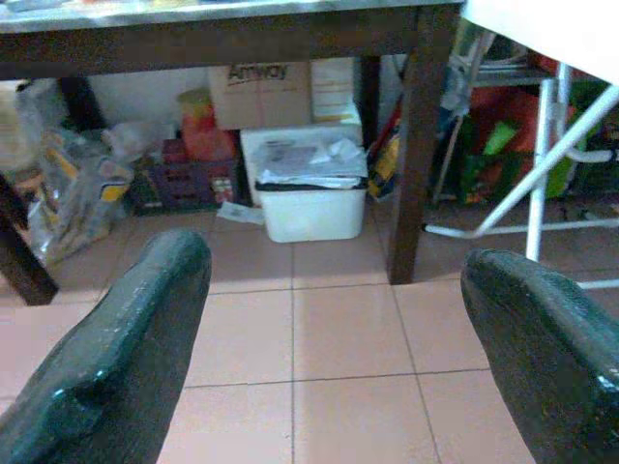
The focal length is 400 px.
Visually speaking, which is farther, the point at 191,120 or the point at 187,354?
the point at 191,120

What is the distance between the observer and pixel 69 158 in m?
1.139

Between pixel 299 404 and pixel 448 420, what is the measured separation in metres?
0.313

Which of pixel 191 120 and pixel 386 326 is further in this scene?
pixel 191 120

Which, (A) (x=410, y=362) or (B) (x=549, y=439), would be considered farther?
(A) (x=410, y=362)

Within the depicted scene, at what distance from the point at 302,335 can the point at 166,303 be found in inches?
37.07

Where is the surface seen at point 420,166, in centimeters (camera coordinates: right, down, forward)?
(23.1, -13.8, 85.6)

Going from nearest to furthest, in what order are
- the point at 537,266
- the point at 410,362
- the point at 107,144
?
the point at 537,266 → the point at 410,362 → the point at 107,144

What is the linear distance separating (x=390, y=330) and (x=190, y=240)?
3.113 ft

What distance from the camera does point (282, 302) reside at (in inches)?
41.93

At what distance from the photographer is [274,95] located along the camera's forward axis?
118.3 centimetres

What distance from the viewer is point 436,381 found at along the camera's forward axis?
87.4 centimetres

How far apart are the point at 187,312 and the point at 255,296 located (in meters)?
1.023

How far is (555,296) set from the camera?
0.070 metres

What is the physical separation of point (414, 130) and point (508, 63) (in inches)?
21.96

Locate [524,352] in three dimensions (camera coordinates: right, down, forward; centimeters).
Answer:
(4.0, 2.3, 7.5)

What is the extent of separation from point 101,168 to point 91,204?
11.5cm

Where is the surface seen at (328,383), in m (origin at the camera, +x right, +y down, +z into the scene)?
(0.032, 0.345, 0.882)

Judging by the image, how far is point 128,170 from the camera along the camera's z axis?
126.7 cm

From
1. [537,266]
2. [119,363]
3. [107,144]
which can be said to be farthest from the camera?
[107,144]

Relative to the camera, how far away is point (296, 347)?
0.954 m

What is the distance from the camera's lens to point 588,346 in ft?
0.198

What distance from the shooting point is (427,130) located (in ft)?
2.636
